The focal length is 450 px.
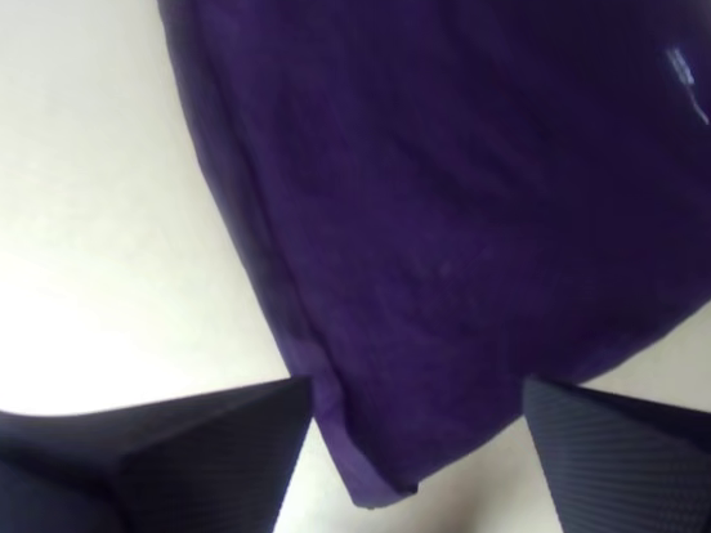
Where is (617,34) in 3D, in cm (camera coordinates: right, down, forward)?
(21.2, -19.9, 28.7)

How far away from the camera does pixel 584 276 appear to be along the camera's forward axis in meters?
0.243

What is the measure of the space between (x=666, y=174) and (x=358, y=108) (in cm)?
22.4

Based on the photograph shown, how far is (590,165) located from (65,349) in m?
0.347

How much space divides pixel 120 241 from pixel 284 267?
0.327 feet

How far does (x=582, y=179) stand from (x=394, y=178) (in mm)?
120

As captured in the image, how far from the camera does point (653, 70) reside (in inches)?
11.42

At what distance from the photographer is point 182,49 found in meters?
0.243

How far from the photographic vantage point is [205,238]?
24.0 cm

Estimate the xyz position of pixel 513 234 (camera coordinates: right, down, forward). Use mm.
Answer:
(91, -19, 245)

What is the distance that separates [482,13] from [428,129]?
111mm

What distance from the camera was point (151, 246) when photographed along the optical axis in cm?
23.5

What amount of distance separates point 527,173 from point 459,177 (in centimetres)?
4.3

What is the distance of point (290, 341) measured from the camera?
0.239m

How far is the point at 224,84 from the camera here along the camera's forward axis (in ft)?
0.801

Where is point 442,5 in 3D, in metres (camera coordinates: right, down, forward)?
(0.054, -0.180, 0.264)

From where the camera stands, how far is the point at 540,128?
252mm

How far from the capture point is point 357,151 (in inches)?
9.74
